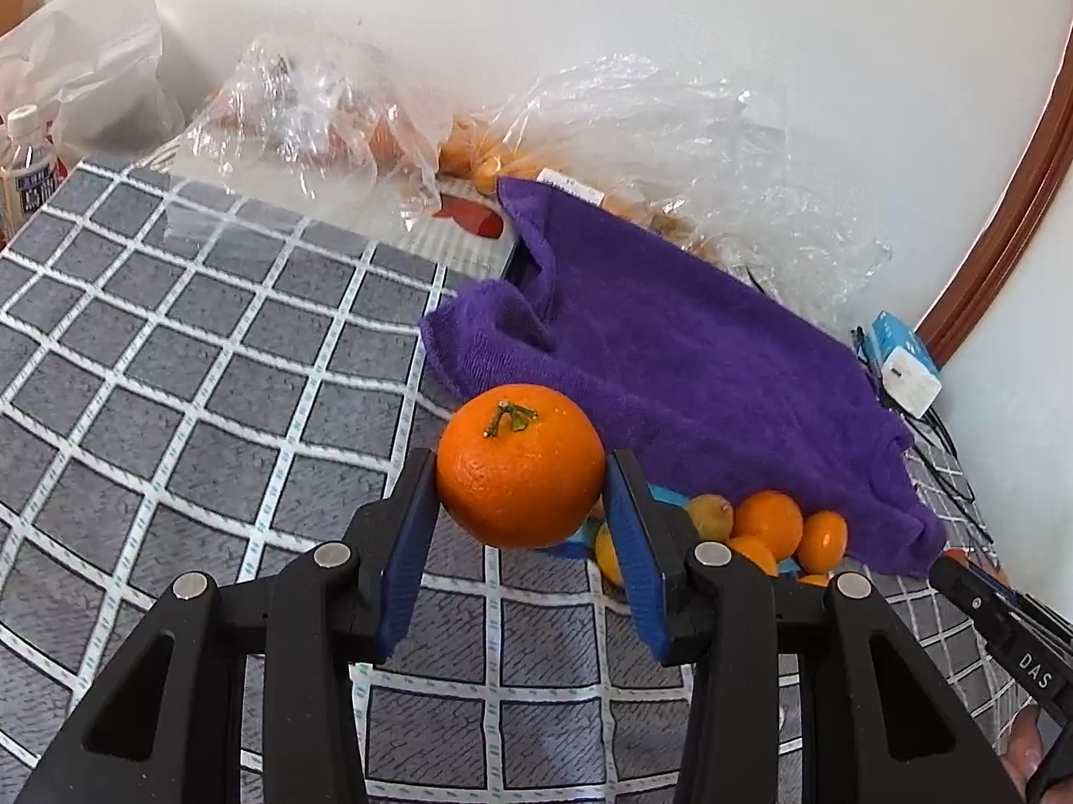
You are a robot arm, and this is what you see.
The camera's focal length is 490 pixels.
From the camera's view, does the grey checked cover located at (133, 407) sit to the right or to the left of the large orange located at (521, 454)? left
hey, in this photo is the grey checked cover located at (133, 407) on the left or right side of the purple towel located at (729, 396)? left
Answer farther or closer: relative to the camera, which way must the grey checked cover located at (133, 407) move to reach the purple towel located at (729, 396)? farther
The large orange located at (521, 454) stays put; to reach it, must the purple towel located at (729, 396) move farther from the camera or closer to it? closer
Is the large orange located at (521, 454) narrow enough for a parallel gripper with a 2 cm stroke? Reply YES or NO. NO
